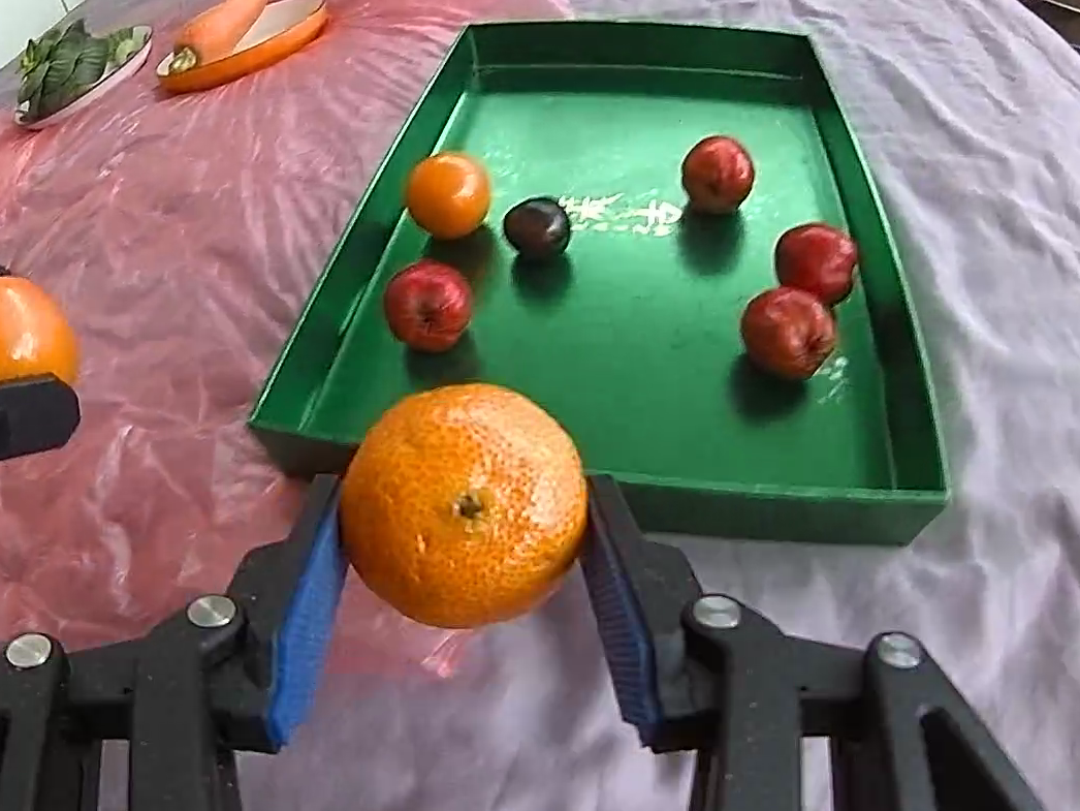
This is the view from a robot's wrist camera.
Which is narrower in reality: the dimpled mandarin or the dark plum?
A: the dimpled mandarin B: the dark plum
B
To reach the dark plum, which is stationary, would the dimpled mandarin move closer to the camera or farther from the camera?
A: farther B: closer
A
Is the dimpled mandarin farther from the camera or closer to it than the orange at column 447, row 193?
A: closer B: farther
A
Looking from the dark plum in the image, is the dimpled mandarin up or down?
A: up B: down
B
Judging by the image, which way, down or up, should the dimpled mandarin go to reach the orange at column 447, row 193?
A: up B: down
A
